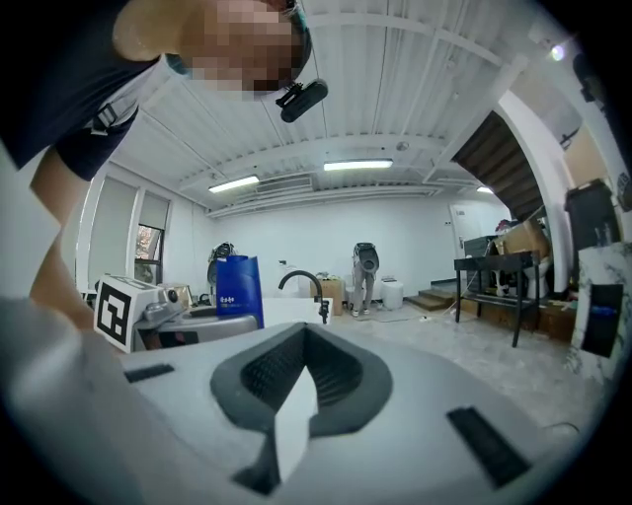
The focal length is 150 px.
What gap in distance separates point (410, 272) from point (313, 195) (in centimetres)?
279.7

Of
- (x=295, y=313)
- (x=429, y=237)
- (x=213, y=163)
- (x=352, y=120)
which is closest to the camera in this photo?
(x=295, y=313)

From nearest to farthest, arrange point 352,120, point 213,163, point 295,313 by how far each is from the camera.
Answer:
point 295,313, point 352,120, point 213,163

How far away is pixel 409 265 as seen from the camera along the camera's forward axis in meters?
3.034

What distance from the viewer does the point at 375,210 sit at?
325.6 cm

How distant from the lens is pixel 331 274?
3323mm

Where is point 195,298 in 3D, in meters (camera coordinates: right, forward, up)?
(-2.765, 3.036, -1.162)

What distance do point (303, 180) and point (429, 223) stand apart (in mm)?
3103

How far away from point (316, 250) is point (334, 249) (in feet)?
1.338

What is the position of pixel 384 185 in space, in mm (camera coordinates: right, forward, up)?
(1644, 2875, 1407)

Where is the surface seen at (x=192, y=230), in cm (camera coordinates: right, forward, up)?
(-286.1, 311.0, 50.5)

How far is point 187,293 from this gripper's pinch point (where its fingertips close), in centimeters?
275.0

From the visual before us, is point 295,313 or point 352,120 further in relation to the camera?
point 352,120

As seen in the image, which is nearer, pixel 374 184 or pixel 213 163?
pixel 213 163

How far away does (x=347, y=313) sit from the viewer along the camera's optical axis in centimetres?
266.6

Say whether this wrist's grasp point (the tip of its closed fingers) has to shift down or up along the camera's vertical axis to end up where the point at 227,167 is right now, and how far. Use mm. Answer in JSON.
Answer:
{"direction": "up", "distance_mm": 1548}

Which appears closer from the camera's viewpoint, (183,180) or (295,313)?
(295,313)

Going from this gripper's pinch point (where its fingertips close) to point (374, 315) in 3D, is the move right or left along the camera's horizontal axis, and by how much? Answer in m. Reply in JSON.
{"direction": "right", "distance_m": 1.169}

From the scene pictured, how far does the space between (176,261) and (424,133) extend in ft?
17.418

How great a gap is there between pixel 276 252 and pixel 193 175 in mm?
2536

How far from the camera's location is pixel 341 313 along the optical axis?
8.675 ft

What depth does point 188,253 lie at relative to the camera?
9.794 ft

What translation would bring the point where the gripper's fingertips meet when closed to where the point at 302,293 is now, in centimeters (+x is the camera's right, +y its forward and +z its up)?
(-13.2, 328.8, -94.3)

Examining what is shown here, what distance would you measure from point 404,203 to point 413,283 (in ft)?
6.245

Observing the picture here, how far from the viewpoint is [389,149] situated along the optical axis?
2.072 meters

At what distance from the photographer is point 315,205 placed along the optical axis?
3.499m

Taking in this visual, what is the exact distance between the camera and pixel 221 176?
2.383 m
